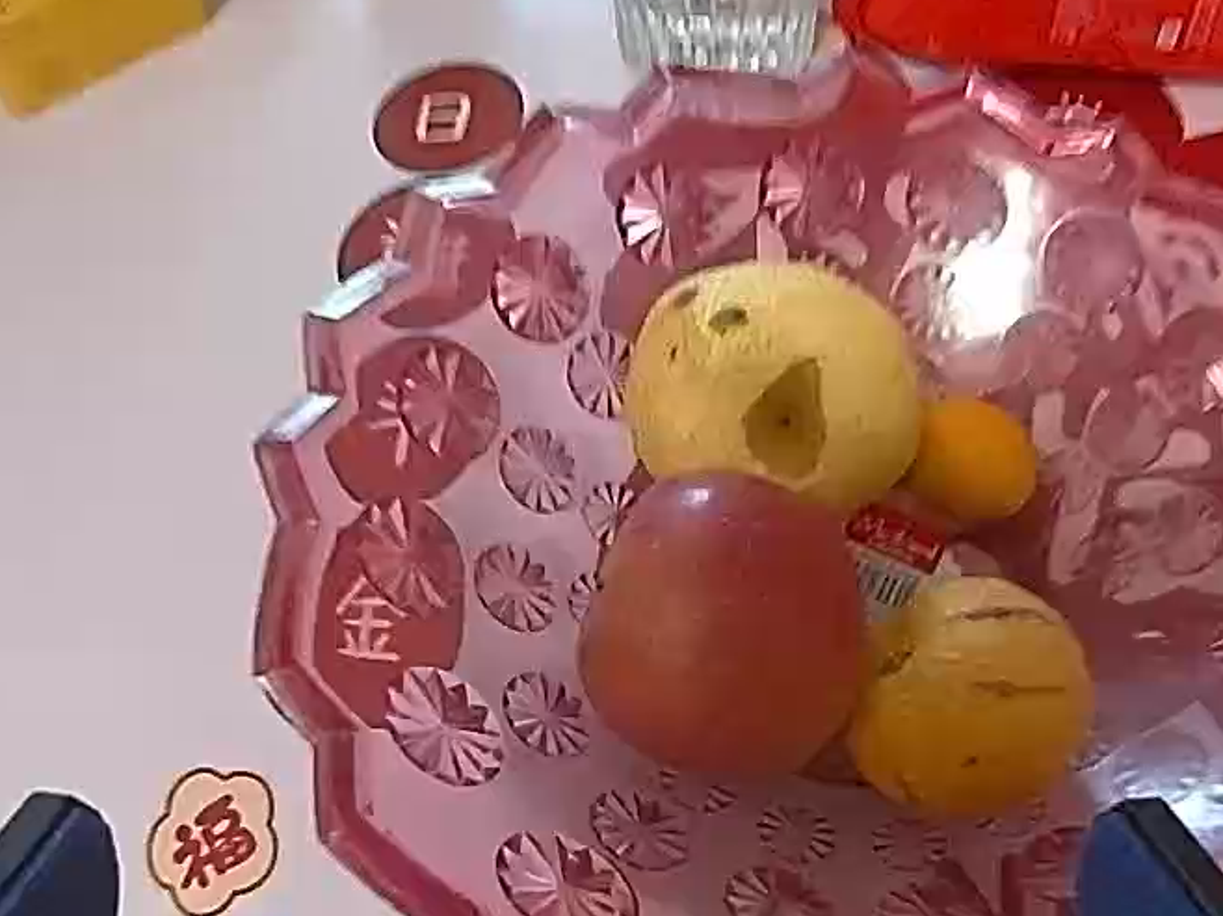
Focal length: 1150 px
Prompt: If the yellow striped fruit at <969, 693> were pushed toward the left edge of the photo, would it get horizontally farther from the yellow pear? Answer in JSON.
Response: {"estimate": "no"}

Prompt: To slide the yellow striped fruit at <969, 693> until it touches the yellow pear, which way, right or left, must the yellow striped fruit at <969, 693> be pushed as seen in the image? Answer in JSON.
Response: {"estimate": "left"}

